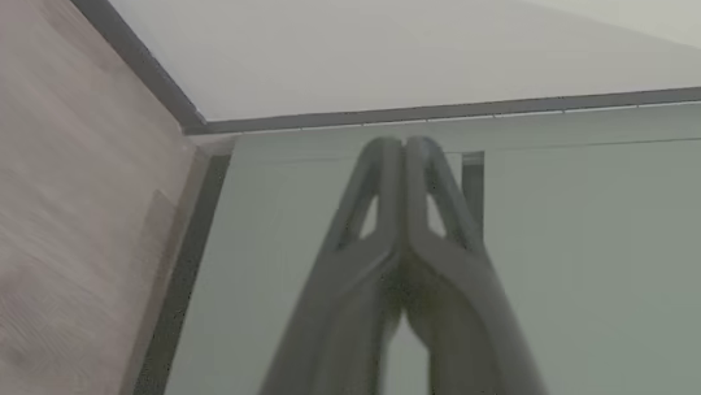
From the camera's viewpoint, is the surface at 195,181 closer in than the surface at 114,357?
Answer:
no
Range to the surface at 210,386 (inches)?
Answer:
The surface at 210,386 sits about 34.1 in away.
Tell me: the surface at 255,207 or the surface at 34,143, which is nearer the camera?
Answer:
The surface at 34,143 is closer.
What's the distance to the surface at 222,282 from the camera position (inches)?
Answer:
36.7 in.
how far is it the surface at 34,143 to the surface at 210,386
Use inches.
Answer:
Around 14.6 in, point to point.
how far is the surface at 222,282 from the surface at 99,317 in real life
Use inches.
Answer:
It comes to 6.3 in.
